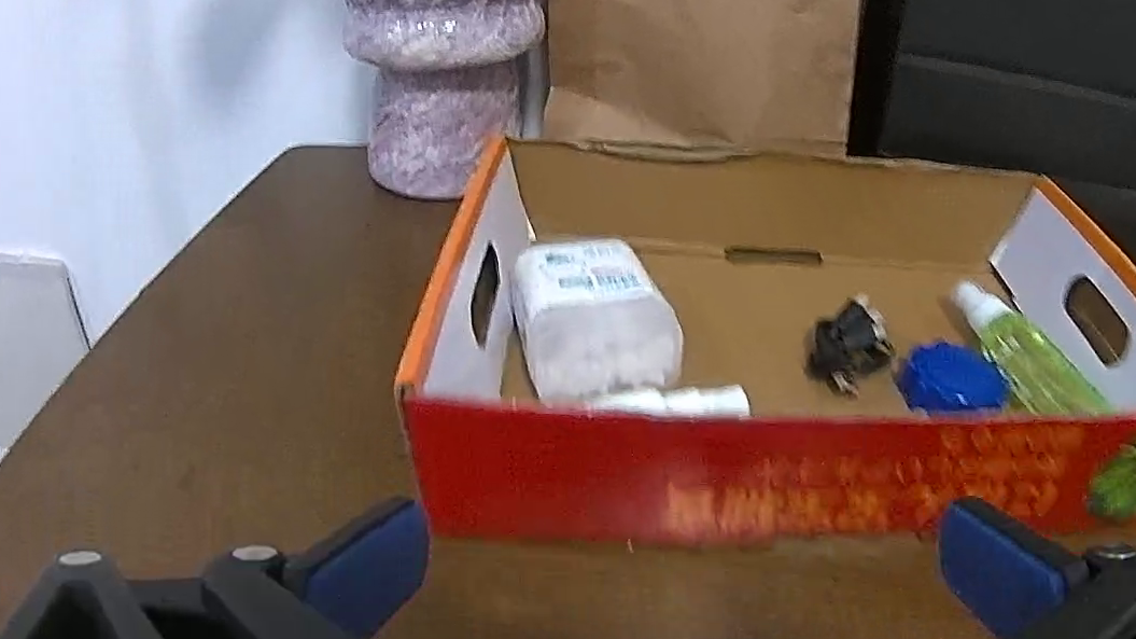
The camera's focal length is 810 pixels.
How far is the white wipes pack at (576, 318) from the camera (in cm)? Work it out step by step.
Physical span ~ 6.7 cm
Edges: (518, 329), (669, 303)
Apparent span = sqrt((669 - 518)**2 + (329 - 303)**2) = 153 px
Depth = focal length * physical span / apparent span = 810 * 6.7 / 153 = 35.5 cm
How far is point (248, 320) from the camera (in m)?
0.39
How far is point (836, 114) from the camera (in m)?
0.52
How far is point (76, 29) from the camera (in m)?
0.55
